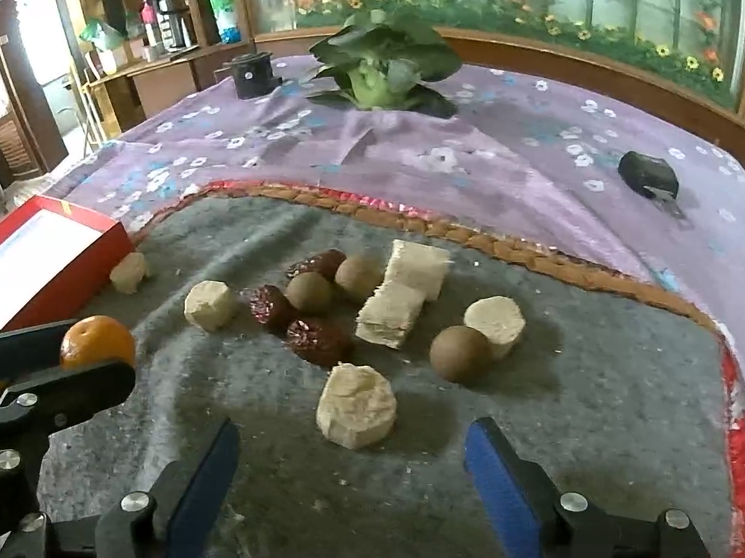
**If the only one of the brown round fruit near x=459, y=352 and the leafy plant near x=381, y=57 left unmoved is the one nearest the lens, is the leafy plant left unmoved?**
no

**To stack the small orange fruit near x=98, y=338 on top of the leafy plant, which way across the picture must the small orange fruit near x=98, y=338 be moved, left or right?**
right

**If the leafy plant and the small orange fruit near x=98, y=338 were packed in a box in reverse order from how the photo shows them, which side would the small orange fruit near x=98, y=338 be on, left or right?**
right

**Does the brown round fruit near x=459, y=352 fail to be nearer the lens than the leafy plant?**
no

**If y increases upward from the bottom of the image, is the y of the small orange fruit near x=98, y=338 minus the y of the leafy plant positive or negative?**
negative

